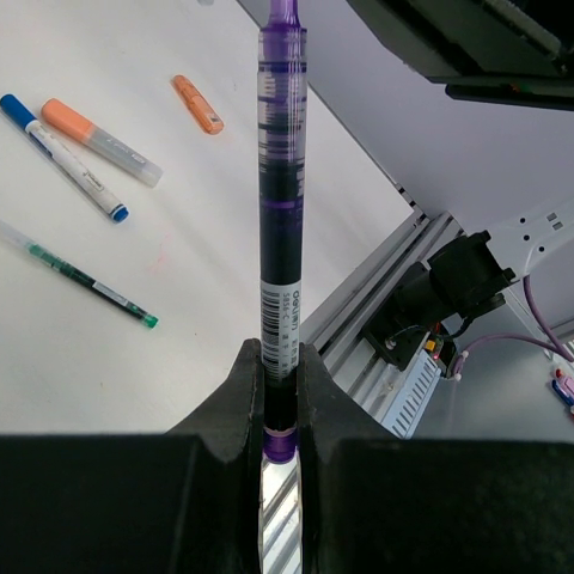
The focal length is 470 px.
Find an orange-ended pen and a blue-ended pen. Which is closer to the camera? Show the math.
Orange-ended pen: pixel (209, 120), depth ≈ 55.0 cm
Blue-ended pen: pixel (10, 104), depth ≈ 40.1 cm
Depths: 40.1 < 55.0
Closer to the camera: blue-ended pen
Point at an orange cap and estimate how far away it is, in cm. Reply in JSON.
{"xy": [55, 113], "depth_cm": 41.9}
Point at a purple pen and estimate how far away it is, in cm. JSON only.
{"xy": [284, 36], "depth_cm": 8.2}
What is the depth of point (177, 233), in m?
0.455
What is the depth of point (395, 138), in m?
0.832
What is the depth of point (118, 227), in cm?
41.8
